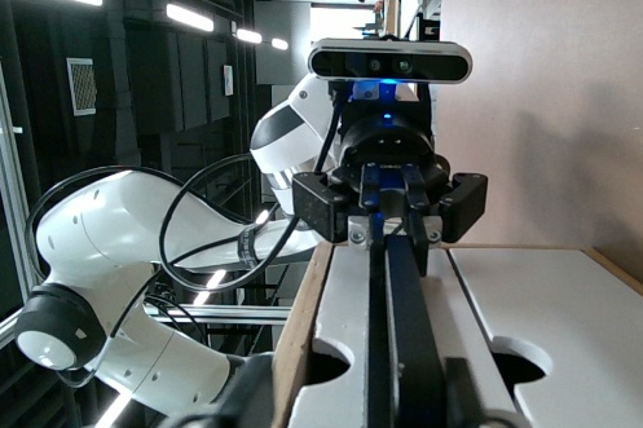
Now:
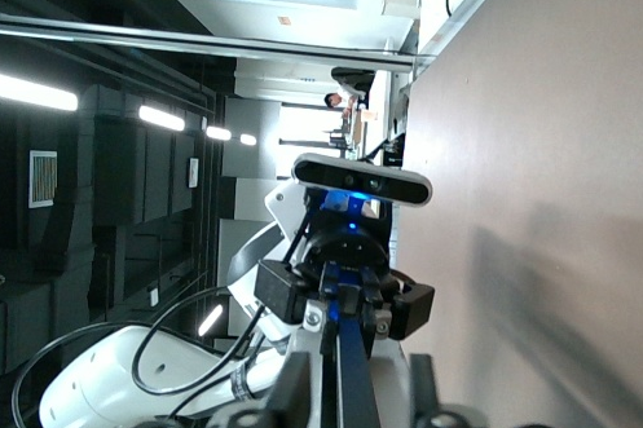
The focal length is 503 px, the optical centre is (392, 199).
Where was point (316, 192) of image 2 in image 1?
moved
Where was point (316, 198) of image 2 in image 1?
moved
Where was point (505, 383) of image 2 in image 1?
[572, 115]
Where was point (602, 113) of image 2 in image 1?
out of view
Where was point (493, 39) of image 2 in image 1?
out of view
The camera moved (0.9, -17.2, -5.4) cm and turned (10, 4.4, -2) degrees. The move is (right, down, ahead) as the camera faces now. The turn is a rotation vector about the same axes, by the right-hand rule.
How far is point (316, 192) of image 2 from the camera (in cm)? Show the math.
Same point in image 1: it moved, so can't triangulate
Depth: about 36.6 cm
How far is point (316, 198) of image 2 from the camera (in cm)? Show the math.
Same point in image 1: it moved, so can't triangulate
Depth: about 36.6 cm
